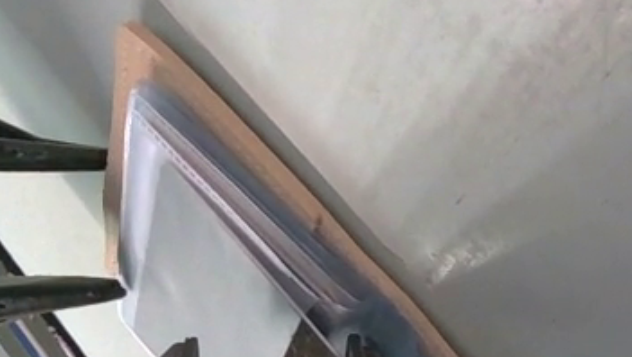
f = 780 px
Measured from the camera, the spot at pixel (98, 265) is 26.2 centimeters away.
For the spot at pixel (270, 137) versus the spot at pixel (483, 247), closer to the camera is the spot at pixel (483, 247).
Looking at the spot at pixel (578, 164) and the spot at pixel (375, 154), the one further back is the spot at pixel (375, 154).
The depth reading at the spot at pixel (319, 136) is 13.6 centimeters.
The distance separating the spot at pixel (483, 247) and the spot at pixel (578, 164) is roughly 2.4 centimeters.
